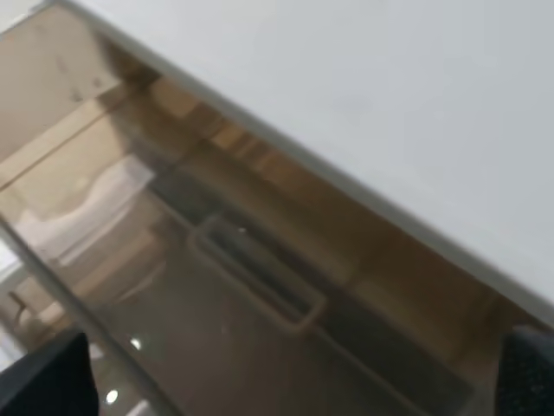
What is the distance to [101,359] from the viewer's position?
458 millimetres

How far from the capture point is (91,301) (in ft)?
1.581

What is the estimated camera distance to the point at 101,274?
0.492m

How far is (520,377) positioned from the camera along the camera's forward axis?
111 mm

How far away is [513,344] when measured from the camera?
113mm

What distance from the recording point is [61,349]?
10.4cm

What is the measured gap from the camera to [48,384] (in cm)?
9.6

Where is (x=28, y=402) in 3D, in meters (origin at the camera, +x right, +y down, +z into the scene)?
(-0.042, 0.033, 0.090)

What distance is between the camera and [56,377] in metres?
0.098

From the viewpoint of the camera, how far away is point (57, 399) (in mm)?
95

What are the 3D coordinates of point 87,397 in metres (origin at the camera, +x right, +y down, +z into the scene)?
(-0.039, 0.038, 0.108)
